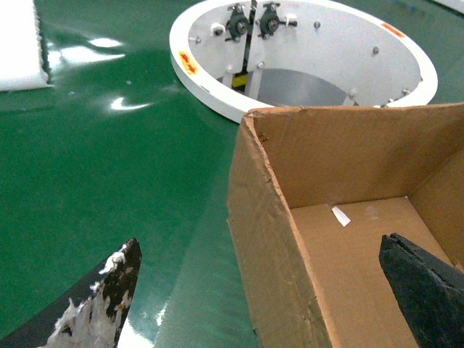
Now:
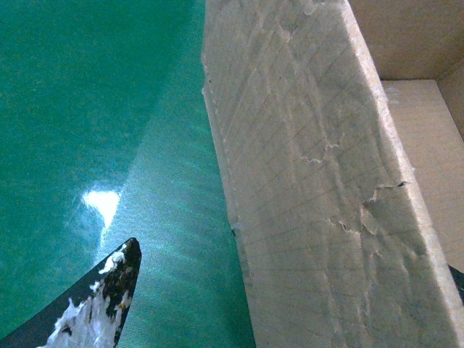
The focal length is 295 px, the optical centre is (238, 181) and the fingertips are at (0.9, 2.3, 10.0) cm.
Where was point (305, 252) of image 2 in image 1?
[292, 337]
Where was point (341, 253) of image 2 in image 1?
[305, 333]
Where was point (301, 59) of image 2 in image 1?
[278, 231]
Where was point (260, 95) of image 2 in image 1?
[262, 241]
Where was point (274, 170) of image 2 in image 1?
[273, 286]
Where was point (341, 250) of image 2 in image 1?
[304, 332]
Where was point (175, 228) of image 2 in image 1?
[210, 329]
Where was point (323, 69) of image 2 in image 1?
[286, 240]
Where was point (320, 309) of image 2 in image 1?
out of view
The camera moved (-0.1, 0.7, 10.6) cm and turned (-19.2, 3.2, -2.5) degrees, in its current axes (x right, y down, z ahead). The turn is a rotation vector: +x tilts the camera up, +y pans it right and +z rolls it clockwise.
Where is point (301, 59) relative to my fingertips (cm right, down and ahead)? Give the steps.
Match in image 1: (278, 231)
Lens distortion: small
Without the rotation = (278, 231) rotated by (19.2, -3.2, 2.5) degrees = (261, 133)
Shift in y = 133 - 59 = 74 px
Pixels from centre = 133 - 181 = -48 px
Depth = (focal length * move down - pixels from centre * move ahead) / shift = (295 * 0.7 - (-48) * 10.6) / 74 = (206.5 - (-508.8)) / 74 = 715.3 / 74 = 9.7 cm
Right of the camera = (x - centre x) * depth / focal length = (301 - 238) * 9.7 / 295 = 2.1 cm
Down from the camera = (y - centre y) * depth / focal length = (59 - 181) * 9.7 / 295 = -4.0 cm
From the fingertips = (right, down, depth) - fingertips = (2.1, -4.0, 9.7) - (0.9, 2.3, 10.0) = (1.2, -6.3, -0.3) cm
Between the fingers? no
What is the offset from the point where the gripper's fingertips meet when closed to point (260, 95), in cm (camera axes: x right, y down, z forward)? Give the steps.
Match in image 1: (262, 241)
Lens distortion: small
Without the rotation = (262, 241) rotated by (19.2, -3.2, 2.5) degrees = (245, 142)
Shift in y = 142 - 95 = 47 px
Pixels from centre = 142 - 181 = -39 px
Depth = (focal length * move down - pixels from centre * move ahead) / shift = (295 * 0.7 - (-39) * 10.6) / 47 = (206.5 - (-413.4)) / 47 = 619.9 / 47 = 13.2 cm
Right of the camera = (x - centre x) * depth / focal length = (260 - 238) * 13.2 / 295 = 1.0 cm
Down from the camera = (y - centre y) * depth / focal length = (95 - 181) * 13.2 / 295 = -3.8 cm
From the fingertips = (right, down, depth) - fingertips = (1.0, -3.8, 13.2) - (0.9, 2.3, 10.0) = (0.1, -6.1, 3.2) cm
Between the fingers? no
